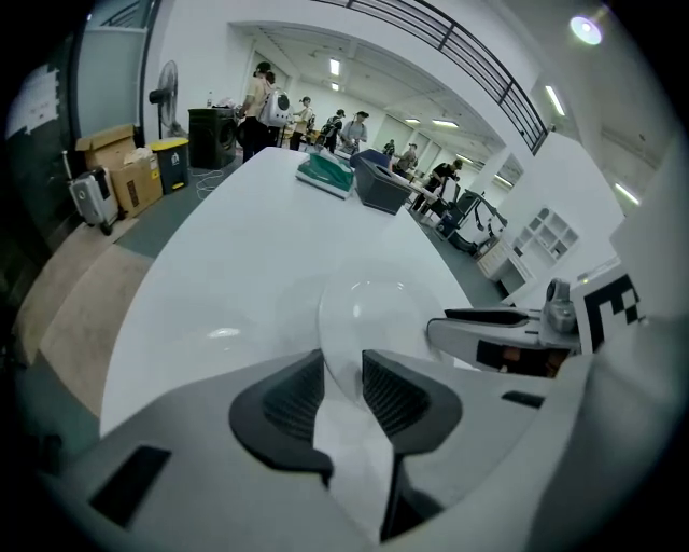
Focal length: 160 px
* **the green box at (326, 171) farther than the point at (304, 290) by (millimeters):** 200
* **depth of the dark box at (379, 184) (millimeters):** 415
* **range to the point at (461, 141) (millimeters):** 3808
